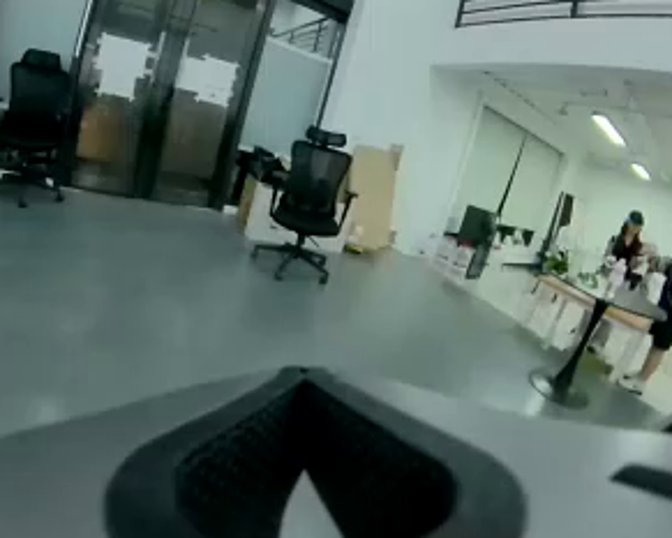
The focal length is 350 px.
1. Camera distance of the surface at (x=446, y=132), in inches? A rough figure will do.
147 inches
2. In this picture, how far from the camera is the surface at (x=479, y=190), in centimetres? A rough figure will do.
430 centimetres
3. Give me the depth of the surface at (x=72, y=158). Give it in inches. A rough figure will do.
95 inches
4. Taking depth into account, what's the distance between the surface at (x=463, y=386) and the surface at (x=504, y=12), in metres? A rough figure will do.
3.34 metres
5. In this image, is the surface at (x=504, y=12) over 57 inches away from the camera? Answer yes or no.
yes
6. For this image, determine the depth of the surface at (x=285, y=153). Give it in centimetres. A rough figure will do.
342 centimetres
